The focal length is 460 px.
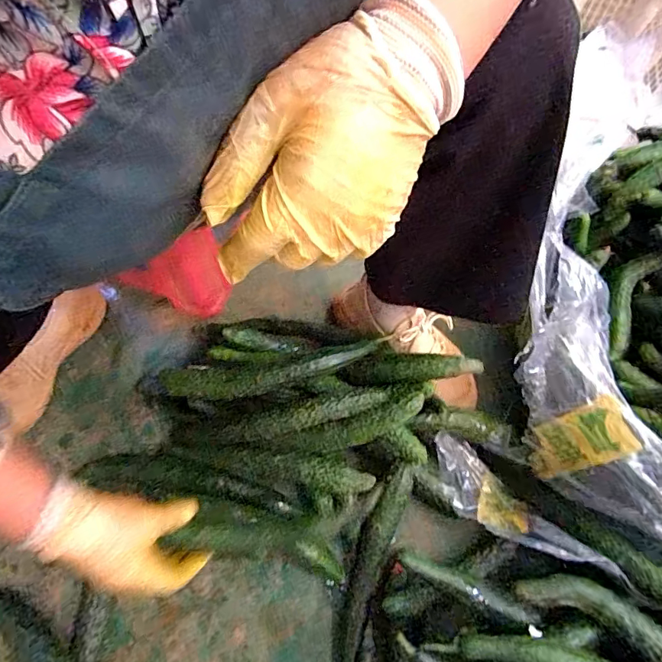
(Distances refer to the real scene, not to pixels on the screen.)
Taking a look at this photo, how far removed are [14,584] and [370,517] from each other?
441mm

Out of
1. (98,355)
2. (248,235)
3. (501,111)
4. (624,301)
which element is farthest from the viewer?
(98,355)

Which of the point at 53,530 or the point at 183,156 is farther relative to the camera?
the point at 53,530

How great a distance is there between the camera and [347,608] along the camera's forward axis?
0.549 meters

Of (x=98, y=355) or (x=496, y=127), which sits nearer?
(x=496, y=127)

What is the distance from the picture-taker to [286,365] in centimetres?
54.3

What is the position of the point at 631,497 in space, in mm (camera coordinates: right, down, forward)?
(312, 172, 473)

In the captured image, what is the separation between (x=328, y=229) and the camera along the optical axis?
220 millimetres

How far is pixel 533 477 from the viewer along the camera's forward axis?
562 millimetres

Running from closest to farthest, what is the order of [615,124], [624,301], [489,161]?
[489,161] → [624,301] → [615,124]

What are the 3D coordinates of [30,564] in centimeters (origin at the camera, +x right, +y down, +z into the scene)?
(-37.5, 29.2, 57.1)

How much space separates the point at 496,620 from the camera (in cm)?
47.5

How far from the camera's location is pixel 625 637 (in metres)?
0.434

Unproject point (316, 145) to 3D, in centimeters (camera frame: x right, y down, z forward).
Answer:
(-0.6, -7.9, 19.5)

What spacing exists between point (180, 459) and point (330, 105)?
53.1 cm

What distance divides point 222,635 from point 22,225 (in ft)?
1.806

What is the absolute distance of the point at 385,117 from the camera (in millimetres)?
196

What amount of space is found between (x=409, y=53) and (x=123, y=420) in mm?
599

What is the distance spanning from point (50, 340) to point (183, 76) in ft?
1.811

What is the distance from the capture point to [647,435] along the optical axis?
0.454 m

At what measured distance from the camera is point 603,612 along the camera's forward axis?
1.422 ft

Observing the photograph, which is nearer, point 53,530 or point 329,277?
point 53,530
